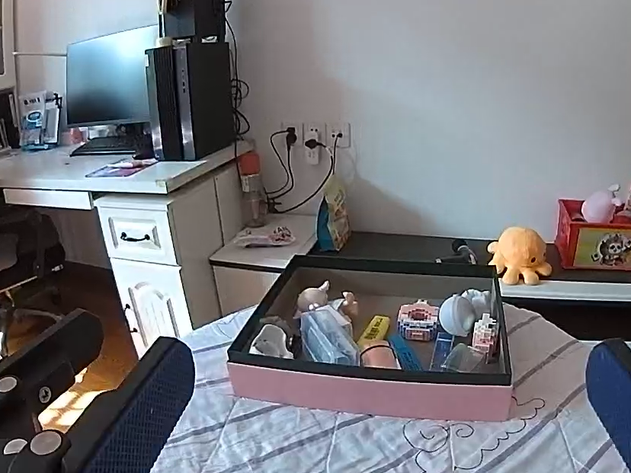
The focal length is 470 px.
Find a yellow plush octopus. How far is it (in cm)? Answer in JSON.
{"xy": [520, 260], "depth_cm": 132.5}
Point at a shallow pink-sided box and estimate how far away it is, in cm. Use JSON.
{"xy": [482, 394], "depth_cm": 40.9}
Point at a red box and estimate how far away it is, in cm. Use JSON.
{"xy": [617, 243], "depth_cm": 133.8}
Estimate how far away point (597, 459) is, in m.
0.349
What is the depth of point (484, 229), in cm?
162.5
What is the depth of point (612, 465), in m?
0.340
